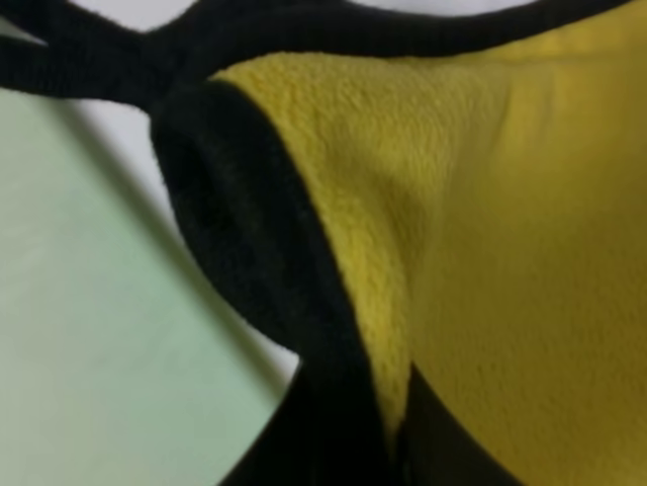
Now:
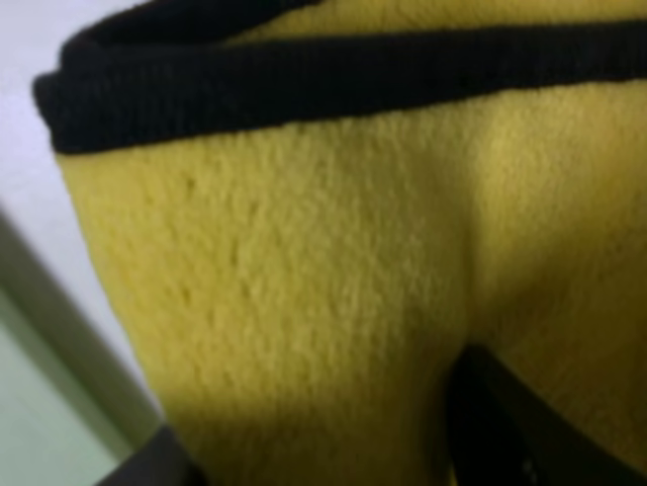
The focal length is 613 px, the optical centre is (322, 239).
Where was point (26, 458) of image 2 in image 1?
[216, 441]
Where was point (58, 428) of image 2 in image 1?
[242, 414]
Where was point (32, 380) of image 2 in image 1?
[226, 378]
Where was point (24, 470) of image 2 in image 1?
[213, 451]
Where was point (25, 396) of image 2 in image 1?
[220, 391]
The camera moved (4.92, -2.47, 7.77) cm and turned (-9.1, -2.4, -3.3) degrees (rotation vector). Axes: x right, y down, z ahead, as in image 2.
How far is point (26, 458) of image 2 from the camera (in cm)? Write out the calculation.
Same point in image 1: (216, 441)
Lens distortion: small
Without the rotation = (216, 441) rotated by (9.1, 2.4, 3.3) degrees = (238, 331)
Parallax in x = 238 − 26 = 212 px
Pixels from centre = 238 − 322 = -84 px
Depth = (focal length × move right − pixels from centre × move ahead) / parallax = (613 × 4.92 − (-84) × 7.77) / 212 = (3015.96 − (-652.68)) / 212 = 3668.64 / 212 = 17.3 cm
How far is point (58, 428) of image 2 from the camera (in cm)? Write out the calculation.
Same point in image 1: (242, 414)
Lens distortion: small
Without the rotation = (242, 414) rotated by (9.1, 2.4, 3.3) degrees = (263, 308)
Parallax in x = 263 − 58 = 205 px
Pixels from centre = 263 − 322 = -59 px
Depth = (focal length × move right − pixels from centre × move ahead) / parallax = (613 × 4.92 − (-59) × 7.77) / 205 = (3015.96 − (-458.43)) / 205 = 3474.39 / 205 = 16.9 cm
